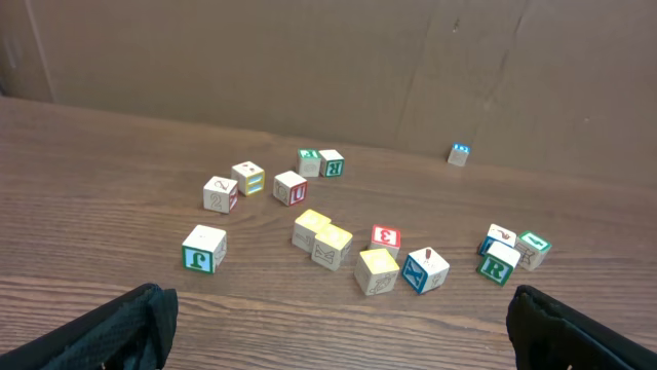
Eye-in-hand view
The yellow cube at column 377, row 267 lies at roughly twelve inches from the camera.
